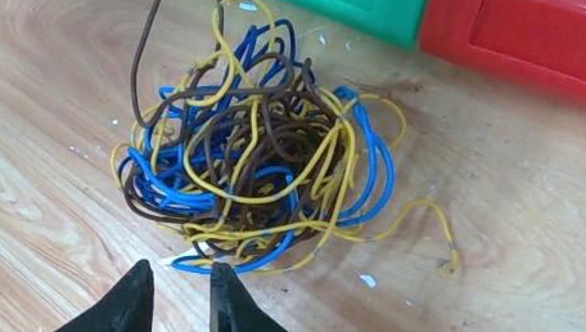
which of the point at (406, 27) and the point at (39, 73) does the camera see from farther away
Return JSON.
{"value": "point at (39, 73)"}
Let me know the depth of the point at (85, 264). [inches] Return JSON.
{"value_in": 9.4}
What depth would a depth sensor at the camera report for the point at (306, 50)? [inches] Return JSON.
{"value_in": 9.1}
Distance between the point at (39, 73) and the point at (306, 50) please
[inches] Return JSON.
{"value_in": 5.5}
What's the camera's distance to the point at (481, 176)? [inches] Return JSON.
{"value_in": 8.0}
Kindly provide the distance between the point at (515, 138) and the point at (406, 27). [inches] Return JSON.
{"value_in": 2.2}
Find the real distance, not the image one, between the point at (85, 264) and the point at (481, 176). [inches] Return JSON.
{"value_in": 6.6}
